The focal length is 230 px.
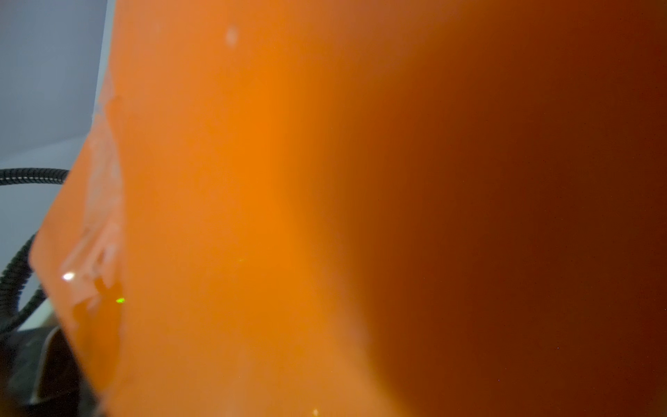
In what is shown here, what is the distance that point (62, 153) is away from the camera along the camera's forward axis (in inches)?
15.60

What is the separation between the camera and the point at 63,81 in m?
0.389

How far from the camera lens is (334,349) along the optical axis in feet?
0.259

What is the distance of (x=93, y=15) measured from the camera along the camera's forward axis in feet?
1.340

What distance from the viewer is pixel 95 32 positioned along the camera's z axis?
411 mm

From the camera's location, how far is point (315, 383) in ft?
0.212

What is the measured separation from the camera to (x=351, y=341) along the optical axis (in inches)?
3.16
